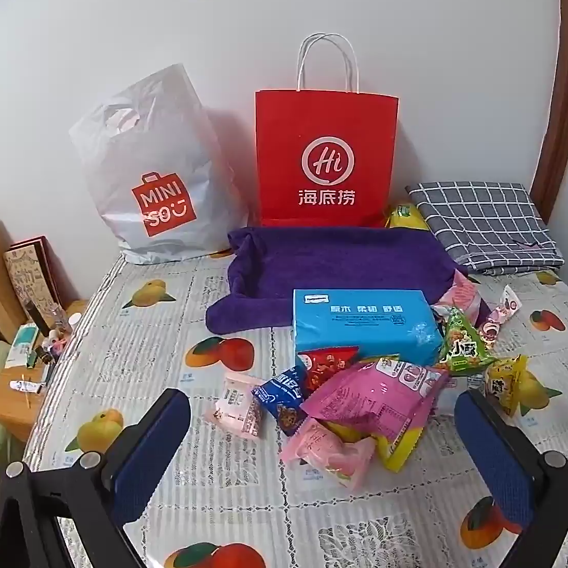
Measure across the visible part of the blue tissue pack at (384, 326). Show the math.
True span ≈ 15.0 cm
Endpoints: (293, 324), (436, 328)
Span in pixels = √((436 - 293)² + (328 - 324)²) = 143 px
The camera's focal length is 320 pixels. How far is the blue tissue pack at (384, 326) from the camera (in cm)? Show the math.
Distance = focal length · true span / span in pixels = 320 · 15.0 / 143 = 33.6 cm
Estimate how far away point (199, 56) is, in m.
0.398
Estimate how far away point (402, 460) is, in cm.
24.4
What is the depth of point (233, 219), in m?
0.507
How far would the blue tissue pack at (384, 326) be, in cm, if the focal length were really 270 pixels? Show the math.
Distance = focal length · true span / span in pixels = 270 · 15.0 / 143 = 28.3 cm
